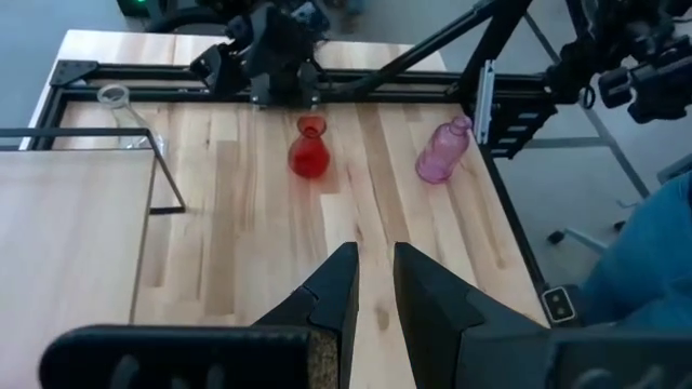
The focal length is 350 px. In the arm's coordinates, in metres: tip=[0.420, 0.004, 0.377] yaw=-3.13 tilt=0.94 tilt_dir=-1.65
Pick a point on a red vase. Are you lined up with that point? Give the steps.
Red vase: pixel (308, 152)
Going straight down, the gripper lands at: (319, 385)
Offset right in the image ≈ -0.034 m
Offset up in the image ≈ 0.313 m
Image right, in the arm's axes = (cos(yaw), sin(yaw)) = (cos(-3.13), sin(-3.13)) = (-1.000, -0.012)
Image up, in the arm's axes = (-sin(yaw), cos(yaw)) = (0.012, -1.000)
Move = offset right × image right + offset up × image up = -0.034 × (-1.000, -0.012) + 0.313 × (0.012, -1.000) = (0.038, -0.313) m
New position = tip + move = (0.420, 0.004) + (0.038, -0.313) = (0.458, -0.309) m
Distance to move = √(0.038² + (-0.313)²) = 0.315 m
Lined up (within 0.02 m)? 0.315 ≥ 0.02, so no
